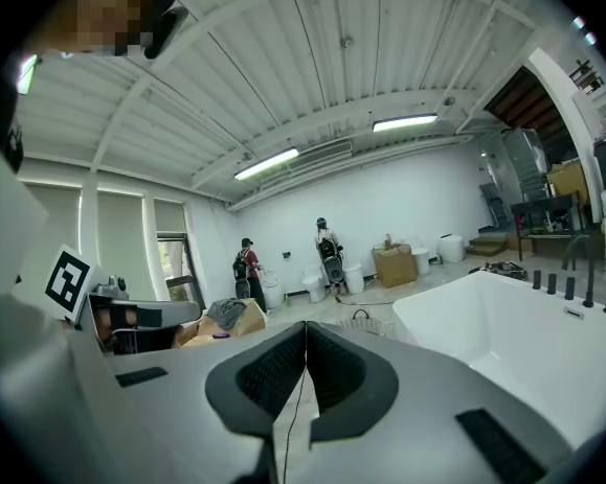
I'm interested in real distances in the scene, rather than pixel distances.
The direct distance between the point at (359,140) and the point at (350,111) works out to 1.22 meters.
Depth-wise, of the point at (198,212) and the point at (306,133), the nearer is the point at (306,133).
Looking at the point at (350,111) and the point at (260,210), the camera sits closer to the point at (350,111).
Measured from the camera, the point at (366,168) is 3.30 meters away.
